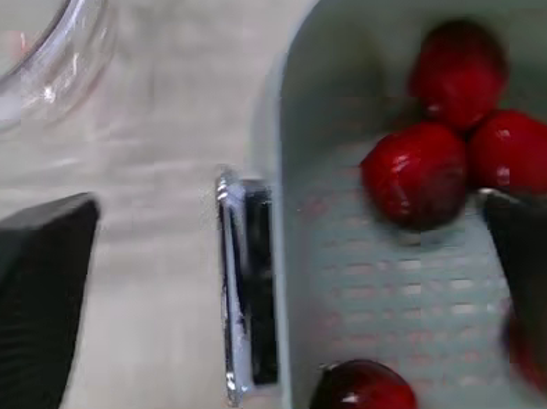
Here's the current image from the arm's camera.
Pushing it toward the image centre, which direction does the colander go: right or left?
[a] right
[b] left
b
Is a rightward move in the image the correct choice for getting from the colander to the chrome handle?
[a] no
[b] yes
a
